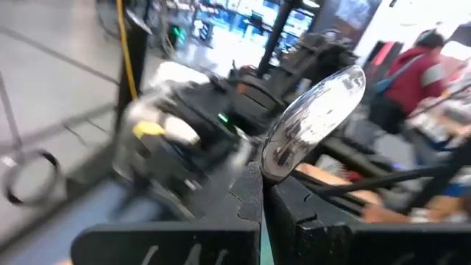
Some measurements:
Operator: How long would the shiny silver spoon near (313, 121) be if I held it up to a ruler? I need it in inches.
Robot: 2.2 in
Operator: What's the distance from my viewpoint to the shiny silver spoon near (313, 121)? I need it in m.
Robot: 0.088 m
